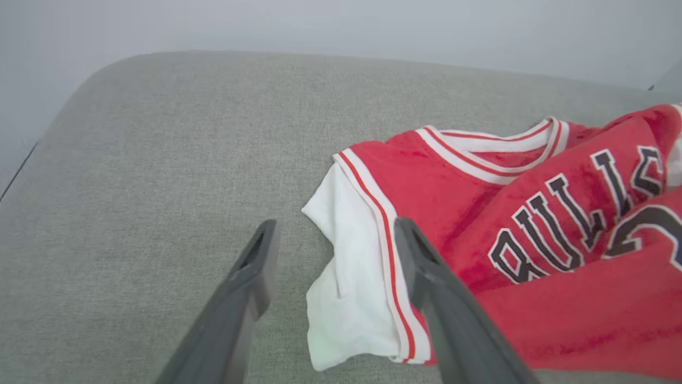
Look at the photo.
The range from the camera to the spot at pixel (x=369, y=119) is 0.285 m.
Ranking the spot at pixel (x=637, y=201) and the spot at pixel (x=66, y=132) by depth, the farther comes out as the spot at pixel (x=66, y=132).
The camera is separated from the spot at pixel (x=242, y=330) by 0.068 m.
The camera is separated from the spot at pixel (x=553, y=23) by 0.485 m.
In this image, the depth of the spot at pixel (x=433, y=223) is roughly 0.218 m.
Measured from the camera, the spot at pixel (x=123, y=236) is 0.210 m away.
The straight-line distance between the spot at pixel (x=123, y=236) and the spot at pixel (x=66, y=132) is 0.156 m.
